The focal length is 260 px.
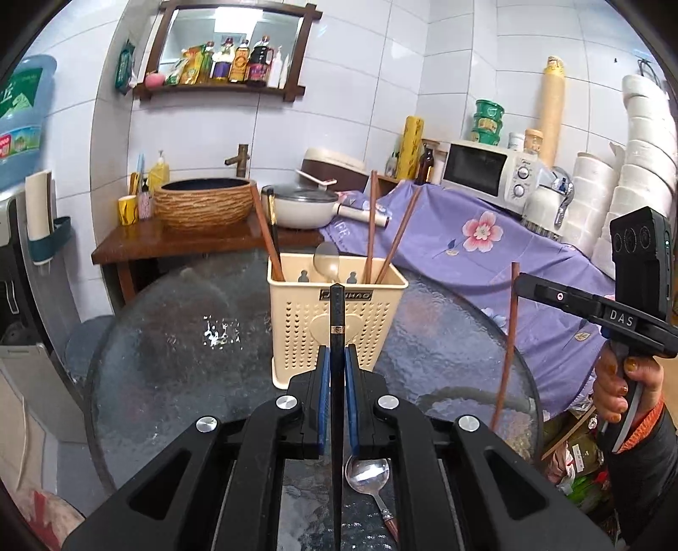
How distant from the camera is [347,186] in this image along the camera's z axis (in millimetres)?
1063

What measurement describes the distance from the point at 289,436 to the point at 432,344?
1.369 ft

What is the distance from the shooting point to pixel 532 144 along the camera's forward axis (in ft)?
2.295

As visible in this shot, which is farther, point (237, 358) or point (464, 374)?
point (464, 374)

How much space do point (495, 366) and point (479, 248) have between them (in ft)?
1.812

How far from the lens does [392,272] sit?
11.84 inches

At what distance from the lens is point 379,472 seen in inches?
8.20

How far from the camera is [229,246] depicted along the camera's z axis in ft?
2.416

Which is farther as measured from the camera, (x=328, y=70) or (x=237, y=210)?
(x=328, y=70)

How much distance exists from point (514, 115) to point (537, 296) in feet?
4.720

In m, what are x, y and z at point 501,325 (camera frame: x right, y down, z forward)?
(0.501, 0.123, 0.684)

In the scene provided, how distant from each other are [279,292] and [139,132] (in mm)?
1150

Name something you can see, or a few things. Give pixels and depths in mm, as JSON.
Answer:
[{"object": "woven basin", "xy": [203, 203], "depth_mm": 673}, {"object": "cream perforated caddy", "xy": [301, 321], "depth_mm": 261}, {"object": "white pot", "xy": [301, 208], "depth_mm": 812}, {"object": "purple flowered cloth", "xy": [466, 241], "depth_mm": 874}, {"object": "metal spoon", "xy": [366, 471], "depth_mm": 206}, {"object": "pale spoon", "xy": [326, 263], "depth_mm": 291}]

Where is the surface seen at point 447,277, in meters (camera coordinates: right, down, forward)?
(0.358, -0.025, 0.802)

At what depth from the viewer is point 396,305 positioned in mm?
277

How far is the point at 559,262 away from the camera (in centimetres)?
58.2

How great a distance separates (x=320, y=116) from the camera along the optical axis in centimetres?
107.4

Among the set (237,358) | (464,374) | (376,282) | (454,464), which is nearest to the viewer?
(454,464)
